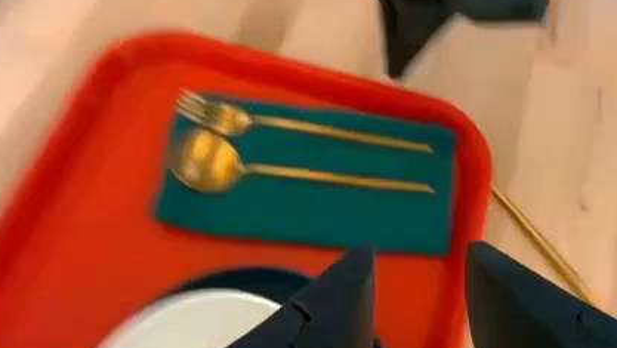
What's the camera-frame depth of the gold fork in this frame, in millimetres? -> 424
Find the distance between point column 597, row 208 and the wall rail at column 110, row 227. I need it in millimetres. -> No wall rail in this image
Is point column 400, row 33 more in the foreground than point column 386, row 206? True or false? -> True
